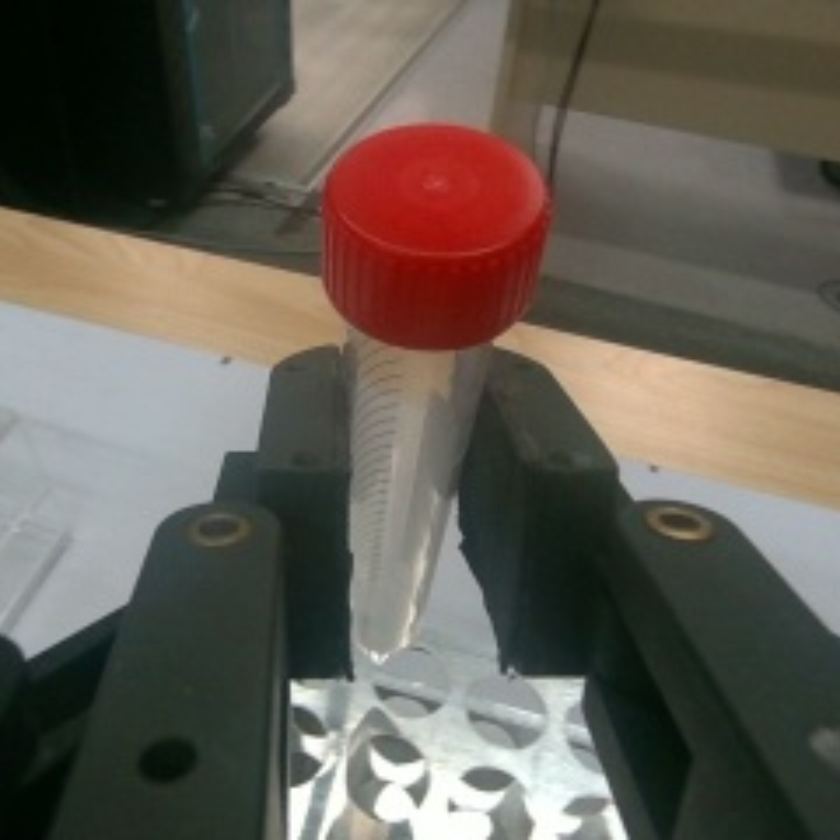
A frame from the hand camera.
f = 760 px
Query: How broad is the red cap at (435,190)?
Result: In reality, the red cap at (435,190) is 1.7 cm wide.
Query: Compute the depth of the red cap at (435,190) in camera coordinates.
Result: The red cap at (435,190) sits 6.1 cm from the camera.
